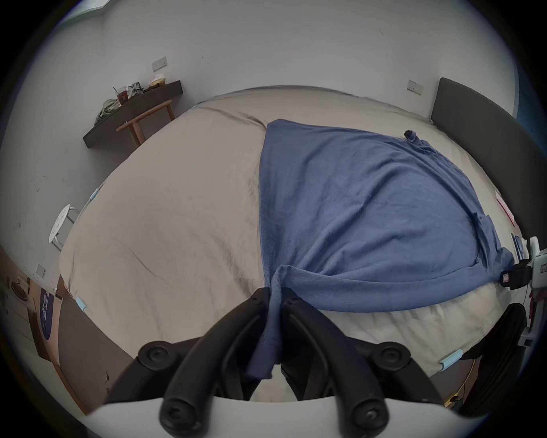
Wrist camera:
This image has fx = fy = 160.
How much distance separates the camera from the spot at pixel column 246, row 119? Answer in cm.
48.7
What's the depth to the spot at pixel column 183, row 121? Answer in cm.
62.5
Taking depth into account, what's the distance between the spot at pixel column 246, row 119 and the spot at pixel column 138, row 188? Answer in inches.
16.0
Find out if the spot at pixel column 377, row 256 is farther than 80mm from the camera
yes
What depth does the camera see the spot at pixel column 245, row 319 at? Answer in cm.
7.3
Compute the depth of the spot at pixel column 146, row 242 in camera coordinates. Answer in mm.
210
